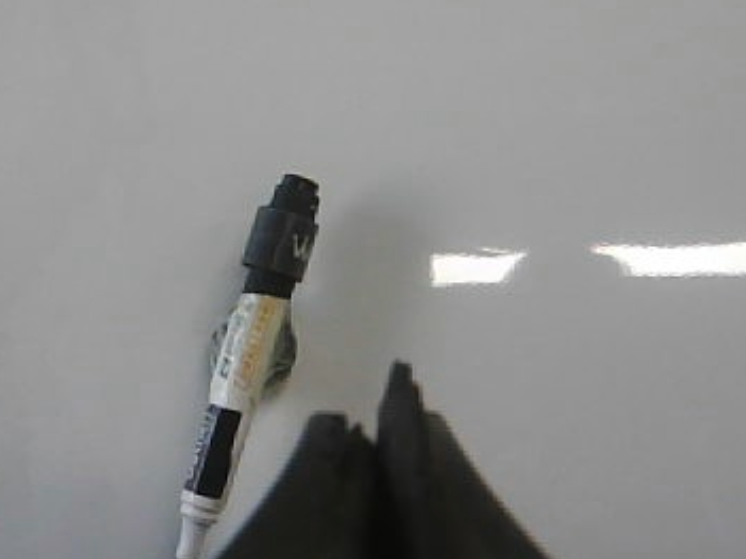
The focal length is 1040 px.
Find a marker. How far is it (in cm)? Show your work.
Pixel: (277, 256)
Edges: (176, 555), (302, 178)
Size in the image = √((302 - 176)² + (555 - 178)²) = 397 px
Real size ≈ 13.6 cm
Depth = focal length · real size / size in the image = 1040 · 13.6 / 397 = 35.6 cm
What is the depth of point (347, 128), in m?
0.377
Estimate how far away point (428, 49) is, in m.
0.381
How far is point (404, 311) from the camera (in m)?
0.369
